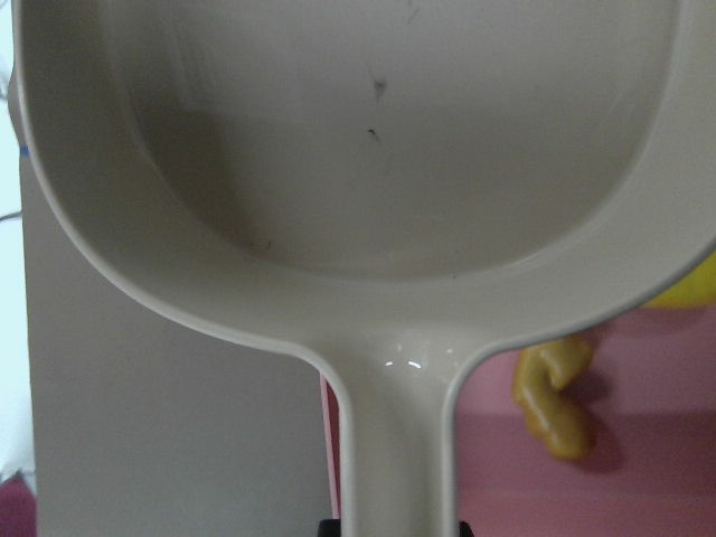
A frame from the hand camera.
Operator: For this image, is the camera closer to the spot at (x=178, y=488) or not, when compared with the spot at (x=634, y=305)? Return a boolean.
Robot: false
